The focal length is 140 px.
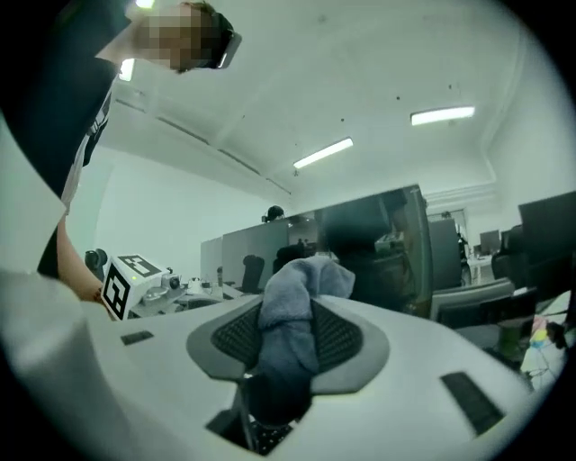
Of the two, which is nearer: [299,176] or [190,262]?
[190,262]

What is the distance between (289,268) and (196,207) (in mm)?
2542

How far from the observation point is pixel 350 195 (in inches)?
122.27

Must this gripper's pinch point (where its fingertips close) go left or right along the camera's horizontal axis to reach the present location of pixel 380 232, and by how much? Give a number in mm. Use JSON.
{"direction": "right", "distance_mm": 138}

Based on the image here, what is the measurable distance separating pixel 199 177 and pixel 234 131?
3.822 feet

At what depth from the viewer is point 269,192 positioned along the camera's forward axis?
3.546m

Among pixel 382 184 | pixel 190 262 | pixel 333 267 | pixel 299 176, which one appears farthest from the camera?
pixel 299 176

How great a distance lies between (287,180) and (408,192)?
3911 millimetres

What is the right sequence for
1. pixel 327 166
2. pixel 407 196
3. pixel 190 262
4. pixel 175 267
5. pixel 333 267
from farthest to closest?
pixel 327 166
pixel 190 262
pixel 175 267
pixel 407 196
pixel 333 267

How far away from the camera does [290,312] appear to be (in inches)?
3.00

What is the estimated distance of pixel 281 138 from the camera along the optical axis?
8.206 feet

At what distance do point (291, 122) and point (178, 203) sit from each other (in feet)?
7.958

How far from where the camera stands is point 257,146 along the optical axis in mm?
2704

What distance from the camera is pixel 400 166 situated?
95.25 inches

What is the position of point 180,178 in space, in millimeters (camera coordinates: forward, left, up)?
(1875, 1851, 841)

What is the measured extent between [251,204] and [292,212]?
4.866 feet

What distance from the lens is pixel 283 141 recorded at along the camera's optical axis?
259.6 centimetres

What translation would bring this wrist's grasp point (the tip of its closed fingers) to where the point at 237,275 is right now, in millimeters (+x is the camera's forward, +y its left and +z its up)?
(322, 168, -107)

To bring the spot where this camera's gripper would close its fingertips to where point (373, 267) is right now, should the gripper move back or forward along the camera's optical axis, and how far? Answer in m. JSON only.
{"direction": "forward", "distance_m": 0.066}

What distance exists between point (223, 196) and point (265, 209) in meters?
1.088

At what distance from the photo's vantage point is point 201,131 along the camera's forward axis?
209.6cm

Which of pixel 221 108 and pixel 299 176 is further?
pixel 299 176

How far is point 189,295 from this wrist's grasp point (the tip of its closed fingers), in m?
0.165

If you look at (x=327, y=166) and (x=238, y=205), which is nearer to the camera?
(x=238, y=205)

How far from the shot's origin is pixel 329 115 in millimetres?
1942

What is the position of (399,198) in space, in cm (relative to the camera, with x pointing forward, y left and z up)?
(15.8, -15.6, 4.2)

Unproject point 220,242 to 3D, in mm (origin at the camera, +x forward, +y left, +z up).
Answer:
(597, 325, -70)
